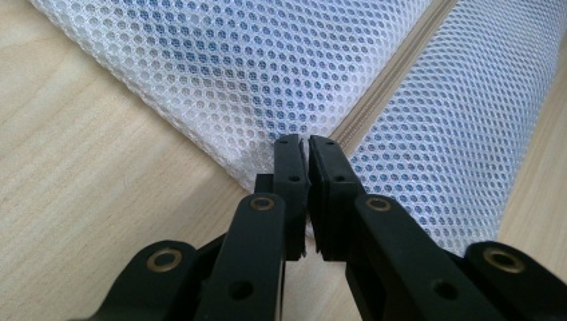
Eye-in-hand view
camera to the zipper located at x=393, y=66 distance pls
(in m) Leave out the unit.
0.136

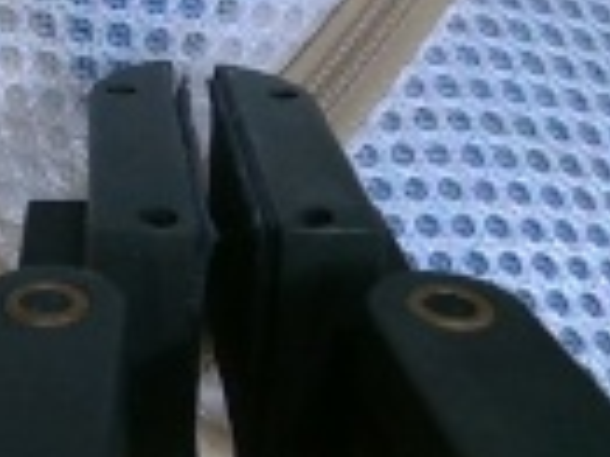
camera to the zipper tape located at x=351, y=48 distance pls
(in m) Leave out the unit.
0.115

